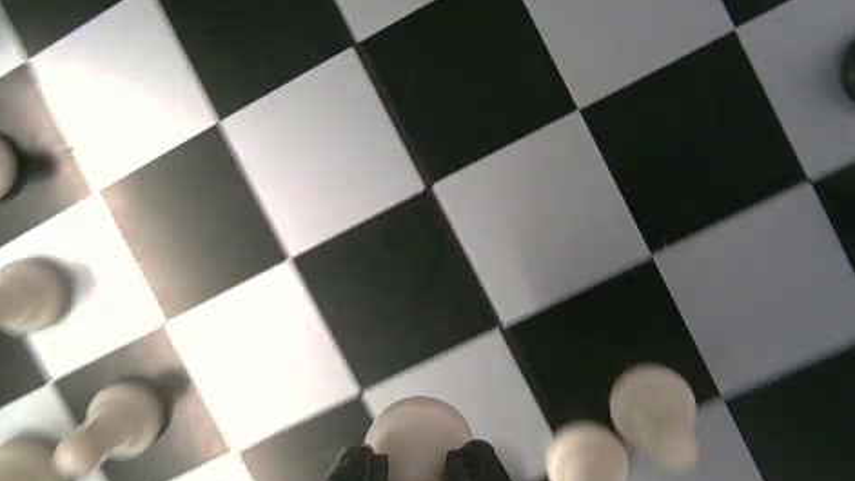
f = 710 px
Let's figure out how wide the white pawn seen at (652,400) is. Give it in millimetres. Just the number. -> 15
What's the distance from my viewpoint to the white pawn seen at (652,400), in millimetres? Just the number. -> 130
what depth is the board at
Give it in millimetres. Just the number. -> 140
